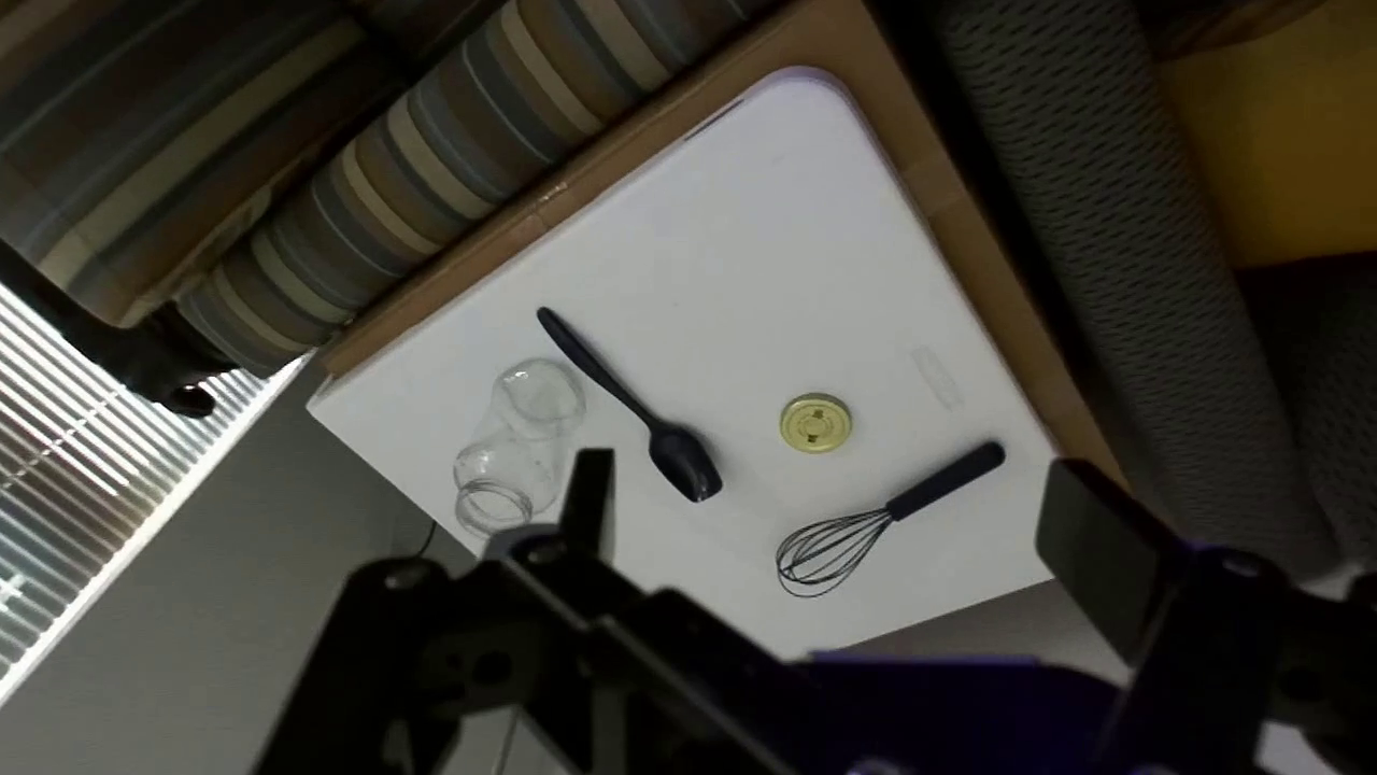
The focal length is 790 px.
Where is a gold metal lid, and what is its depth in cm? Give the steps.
Position in the image: (814, 421)
Endpoints: (780, 423), (850, 423)
Apparent size = 850 - 780 = 70 px
Physical size ≈ 6.6 cm
Distance from the camera = focal length × physical size / apparent size = 790 × 6.6 / 70 = 74.5 cm
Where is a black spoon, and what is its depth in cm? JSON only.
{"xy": [681, 459], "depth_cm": 77.2}
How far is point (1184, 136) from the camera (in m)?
0.713
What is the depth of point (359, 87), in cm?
77.9
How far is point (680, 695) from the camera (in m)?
0.082
